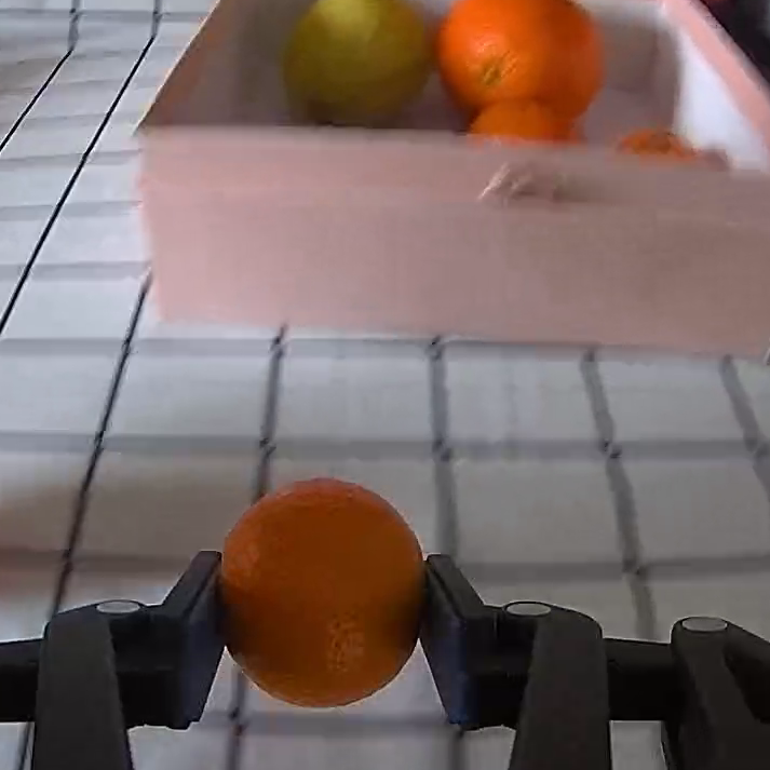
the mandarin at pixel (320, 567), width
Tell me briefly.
For the mandarin at pixel (320, 567), the width is 3.2 centimetres.
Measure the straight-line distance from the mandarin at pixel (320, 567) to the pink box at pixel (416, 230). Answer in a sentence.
The mandarin at pixel (320, 567) and the pink box at pixel (416, 230) sit about 11.8 centimetres from each other.
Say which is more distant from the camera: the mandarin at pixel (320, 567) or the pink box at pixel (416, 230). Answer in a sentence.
Between the pink box at pixel (416, 230) and the mandarin at pixel (320, 567), the one that lies farther from the camera is the pink box.
